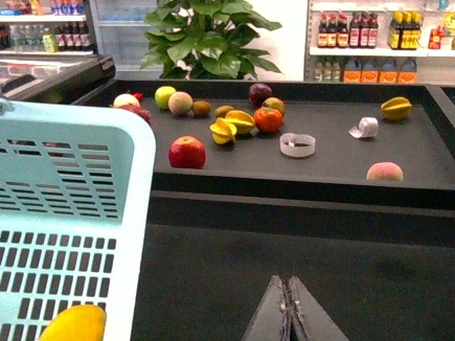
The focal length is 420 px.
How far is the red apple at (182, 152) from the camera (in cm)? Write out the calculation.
Physical span ≈ 9.2 cm
Endpoints: (168, 152), (205, 152)
Span in pixels = 205 - 168 = 37 px
Depth = focal length × physical span / span in pixels = 420 × 9.2 / 37 = 104.4 cm
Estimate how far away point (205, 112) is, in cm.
140.2
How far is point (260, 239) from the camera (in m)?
0.83
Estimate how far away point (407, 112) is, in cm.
131.7
